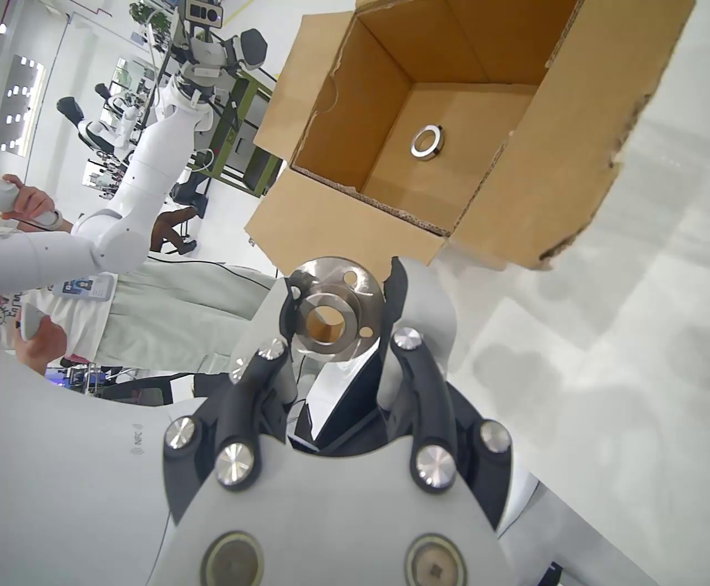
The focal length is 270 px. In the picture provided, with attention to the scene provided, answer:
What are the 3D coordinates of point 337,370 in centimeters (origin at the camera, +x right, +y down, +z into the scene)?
(-2.8, 27.8, 83.9)

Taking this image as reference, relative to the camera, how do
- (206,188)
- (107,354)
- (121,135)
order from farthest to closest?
(206,188)
(121,135)
(107,354)

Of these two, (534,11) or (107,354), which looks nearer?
(534,11)

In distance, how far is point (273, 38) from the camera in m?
2.648

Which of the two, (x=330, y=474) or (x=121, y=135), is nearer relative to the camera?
(x=330, y=474)

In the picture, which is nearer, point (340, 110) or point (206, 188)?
point (340, 110)

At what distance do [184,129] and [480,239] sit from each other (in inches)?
22.01

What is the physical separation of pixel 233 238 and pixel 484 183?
257.0cm

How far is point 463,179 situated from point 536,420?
0.319 meters

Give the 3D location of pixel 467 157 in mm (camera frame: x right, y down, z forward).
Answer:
(176, -182, 370)

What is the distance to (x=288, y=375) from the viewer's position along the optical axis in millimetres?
87

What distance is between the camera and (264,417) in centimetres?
7.3

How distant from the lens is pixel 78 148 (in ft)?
13.389

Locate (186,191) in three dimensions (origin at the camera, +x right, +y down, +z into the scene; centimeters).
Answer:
(-186.7, -107.0, 303.3)

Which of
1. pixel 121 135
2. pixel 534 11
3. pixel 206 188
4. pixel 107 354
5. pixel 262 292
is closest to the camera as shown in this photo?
pixel 534 11

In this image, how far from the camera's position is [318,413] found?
0.863 metres

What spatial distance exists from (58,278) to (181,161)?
0.294m

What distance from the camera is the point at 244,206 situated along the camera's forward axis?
241.2 cm

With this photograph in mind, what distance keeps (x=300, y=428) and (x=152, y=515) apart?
0.762m

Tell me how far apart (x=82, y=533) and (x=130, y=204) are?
494 millimetres

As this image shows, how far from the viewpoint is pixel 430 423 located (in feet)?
0.214

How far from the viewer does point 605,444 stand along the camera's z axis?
0.768ft

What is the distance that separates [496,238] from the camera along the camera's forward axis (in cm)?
18.9
